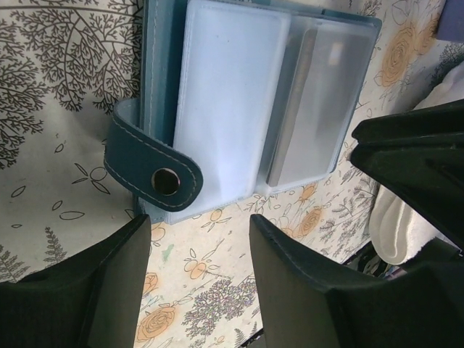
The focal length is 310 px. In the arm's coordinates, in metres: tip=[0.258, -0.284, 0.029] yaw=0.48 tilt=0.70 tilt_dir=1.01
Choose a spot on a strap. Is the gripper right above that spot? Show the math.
Strap: at (154, 163)
Going straight down, the gripper lands at: (191, 208)
Offset right in the image ≈ -0.029 m
Offset up in the image ≈ 0.044 m
Image right, in the arm's axes = (cos(yaw), sin(yaw)) = (cos(0.48), sin(0.48)) = (0.887, 0.462)
Image up, in the arm's axes = (-sin(yaw), cos(yaw)) = (-0.462, 0.887)
Move = offset right × image right + offset up × image up = -0.029 × (0.887, 0.462) + 0.044 × (-0.462, 0.887) = (-0.046, 0.026) m
New position = tip + move = (0.258, -0.284) + (-0.046, 0.026) = (0.212, -0.258) m
Distance to move = √((-0.046)² + 0.026²) = 0.053 m
Lined up (within 0.02 m)? 0.053 ≥ 0.02, so no
